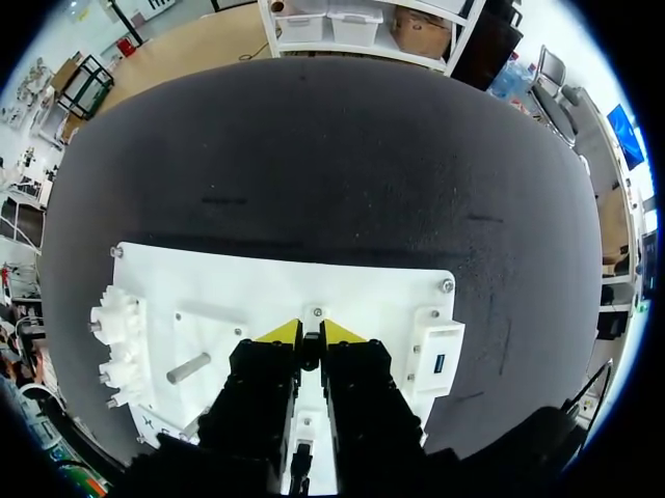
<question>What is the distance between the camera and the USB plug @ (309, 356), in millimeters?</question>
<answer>91 millimeters.</answer>
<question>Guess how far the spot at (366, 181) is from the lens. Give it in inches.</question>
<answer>6.0 inches.</answer>
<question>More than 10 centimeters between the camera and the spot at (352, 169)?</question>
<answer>Yes.</answer>
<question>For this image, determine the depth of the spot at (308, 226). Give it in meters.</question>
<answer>0.150 meters.</answer>
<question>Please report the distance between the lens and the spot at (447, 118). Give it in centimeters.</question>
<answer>16.2 centimeters.</answer>
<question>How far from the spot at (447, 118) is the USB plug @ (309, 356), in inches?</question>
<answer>8.9 inches.</answer>
